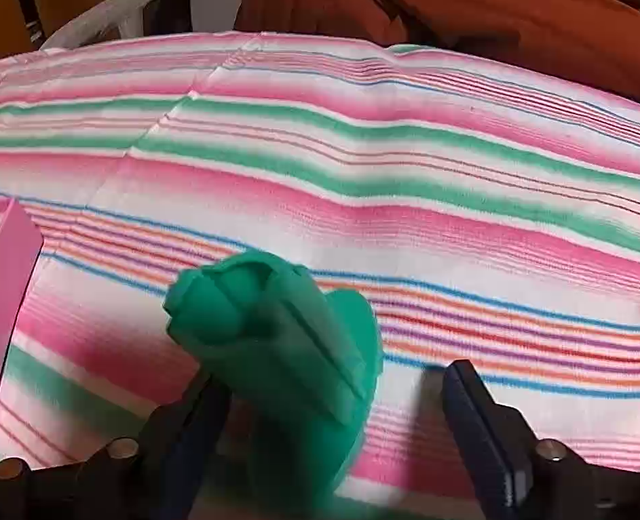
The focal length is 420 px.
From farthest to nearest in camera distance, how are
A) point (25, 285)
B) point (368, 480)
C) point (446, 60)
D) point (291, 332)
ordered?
point (446, 60), point (25, 285), point (368, 480), point (291, 332)

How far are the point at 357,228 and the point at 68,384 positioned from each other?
5.20 inches

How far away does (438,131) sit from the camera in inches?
8.37

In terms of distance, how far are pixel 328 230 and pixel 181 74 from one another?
0.642ft

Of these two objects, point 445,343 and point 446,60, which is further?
point 446,60

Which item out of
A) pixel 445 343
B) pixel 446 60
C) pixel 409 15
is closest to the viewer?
pixel 445 343

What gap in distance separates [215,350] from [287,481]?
5.2 cm

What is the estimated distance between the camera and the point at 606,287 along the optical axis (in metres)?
0.145

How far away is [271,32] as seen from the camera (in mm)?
327

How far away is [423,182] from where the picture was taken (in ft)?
0.616

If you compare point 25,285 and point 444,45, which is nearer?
point 25,285

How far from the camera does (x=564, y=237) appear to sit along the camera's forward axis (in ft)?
0.533

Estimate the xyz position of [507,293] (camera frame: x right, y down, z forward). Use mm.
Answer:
(71, 13, 146)

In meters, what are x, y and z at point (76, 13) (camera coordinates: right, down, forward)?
(-0.751, -0.742, 0.945)

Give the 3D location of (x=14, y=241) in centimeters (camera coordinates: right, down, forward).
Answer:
(-14.2, -0.8, 15.5)

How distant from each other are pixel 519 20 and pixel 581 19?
55 mm

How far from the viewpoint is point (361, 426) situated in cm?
10.8

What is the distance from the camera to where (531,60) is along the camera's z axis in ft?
0.853

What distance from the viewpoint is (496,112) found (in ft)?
0.741

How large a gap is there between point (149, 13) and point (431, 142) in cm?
100.4

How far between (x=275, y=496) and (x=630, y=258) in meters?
0.177

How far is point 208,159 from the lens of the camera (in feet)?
0.671

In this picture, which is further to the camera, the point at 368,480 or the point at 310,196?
the point at 310,196
